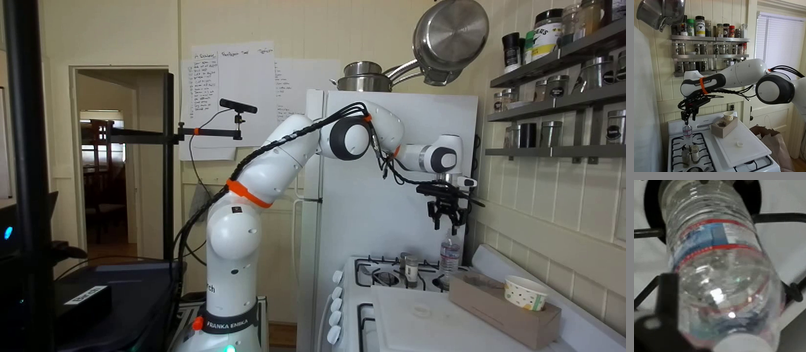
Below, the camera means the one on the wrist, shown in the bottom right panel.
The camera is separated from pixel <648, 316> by 12.3 centimetres.
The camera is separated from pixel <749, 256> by 22.2 centimetres.
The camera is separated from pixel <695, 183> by 31.5 centimetres.
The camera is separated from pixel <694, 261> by 21.9 centimetres.
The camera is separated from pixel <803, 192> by 37.5 centimetres.
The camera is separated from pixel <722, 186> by 31.4 centimetres.
